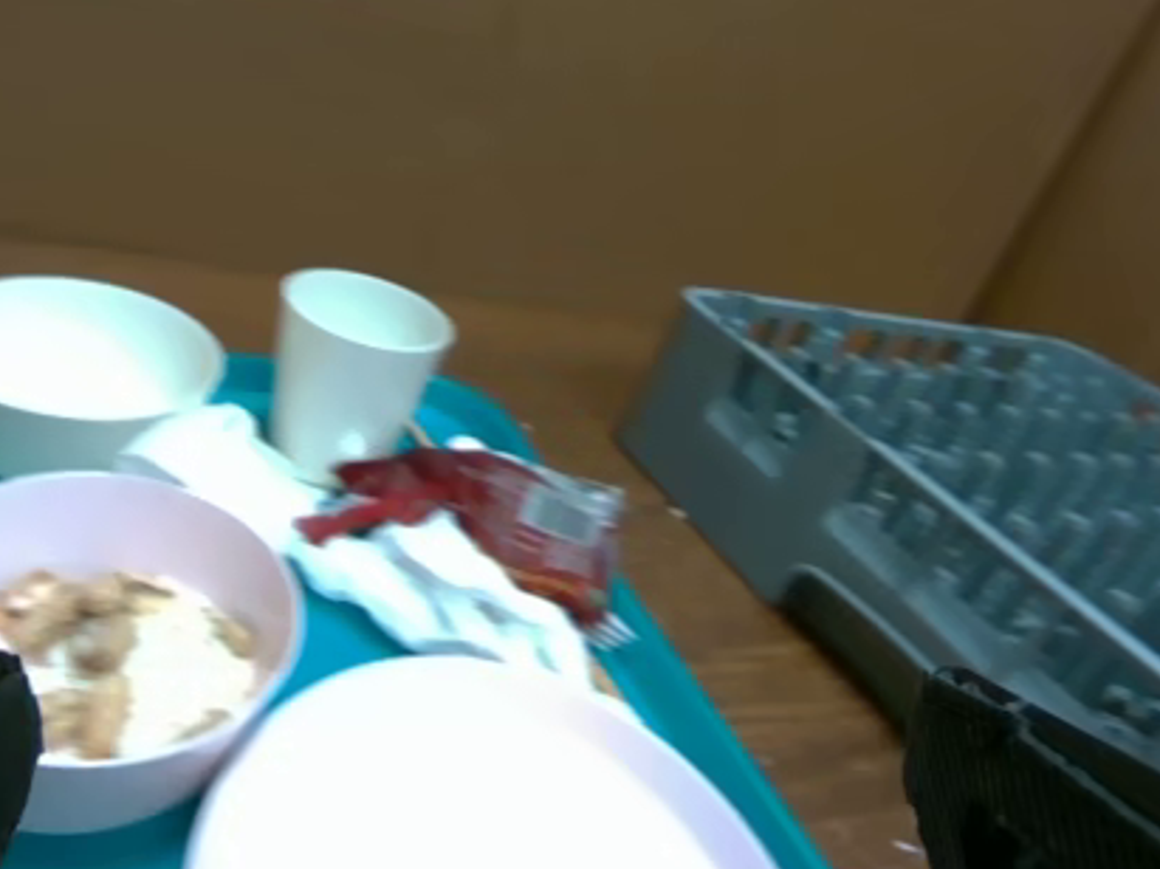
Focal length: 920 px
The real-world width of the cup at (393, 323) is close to 6.5 centimetres.
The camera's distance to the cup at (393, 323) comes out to 44.2 centimetres.
